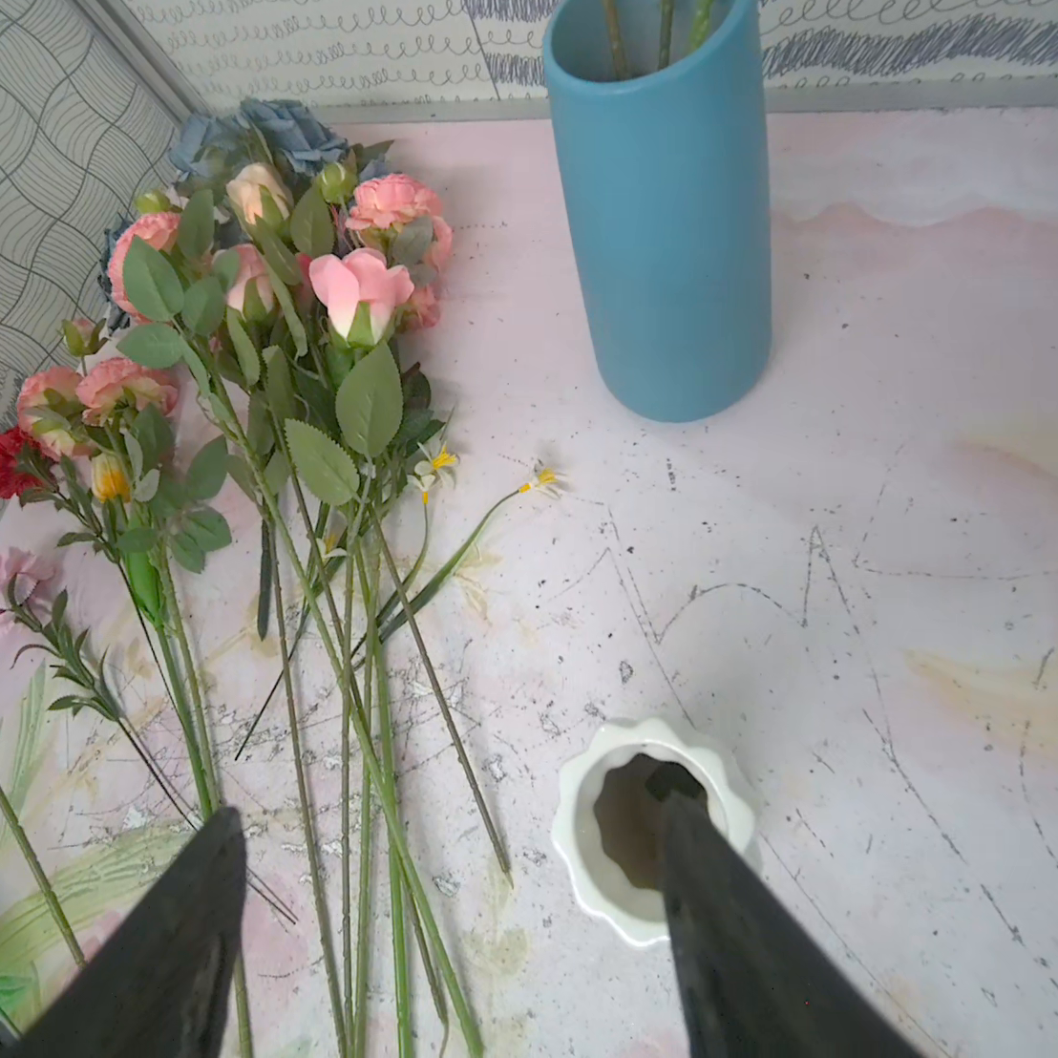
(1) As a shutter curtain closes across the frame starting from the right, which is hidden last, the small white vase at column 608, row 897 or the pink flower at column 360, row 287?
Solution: The pink flower.
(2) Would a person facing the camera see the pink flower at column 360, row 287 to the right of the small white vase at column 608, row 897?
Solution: Yes.
